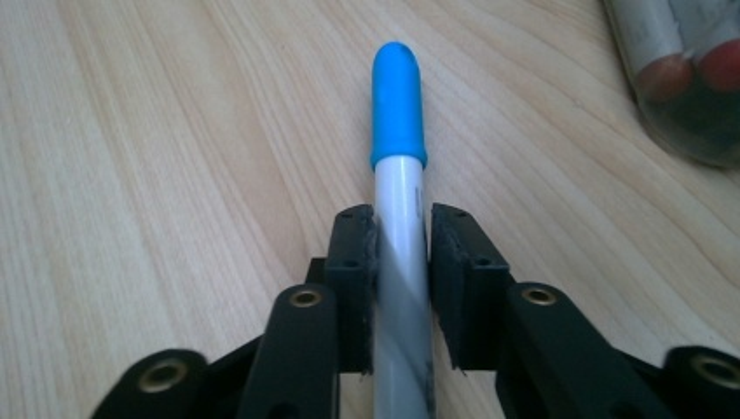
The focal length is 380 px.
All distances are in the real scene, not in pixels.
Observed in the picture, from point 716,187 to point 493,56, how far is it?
0.09 m

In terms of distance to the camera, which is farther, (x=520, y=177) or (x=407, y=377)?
(x=520, y=177)

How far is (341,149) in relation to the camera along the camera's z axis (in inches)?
5.06

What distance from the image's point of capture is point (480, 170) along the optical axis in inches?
4.93

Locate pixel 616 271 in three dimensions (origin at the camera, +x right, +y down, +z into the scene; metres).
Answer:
(0.073, 0.018, 0.112)

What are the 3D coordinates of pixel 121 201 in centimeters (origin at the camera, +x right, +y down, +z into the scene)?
(-8.0, -0.3, 12.1)

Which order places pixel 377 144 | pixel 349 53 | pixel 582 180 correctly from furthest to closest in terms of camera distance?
pixel 349 53, pixel 582 180, pixel 377 144

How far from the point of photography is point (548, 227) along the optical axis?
117 mm

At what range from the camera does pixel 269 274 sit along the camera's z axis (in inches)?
4.39

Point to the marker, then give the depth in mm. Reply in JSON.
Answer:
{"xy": [398, 175], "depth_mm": 94}

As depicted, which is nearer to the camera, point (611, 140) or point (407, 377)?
point (407, 377)

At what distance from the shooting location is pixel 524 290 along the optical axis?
66 mm

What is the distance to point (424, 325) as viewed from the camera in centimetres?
8.1

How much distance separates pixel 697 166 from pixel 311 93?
13.4cm

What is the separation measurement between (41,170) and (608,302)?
0.601 feet

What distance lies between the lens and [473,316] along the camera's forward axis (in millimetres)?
69

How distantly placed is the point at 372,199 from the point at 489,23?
9.1 cm

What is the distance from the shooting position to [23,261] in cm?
11.3
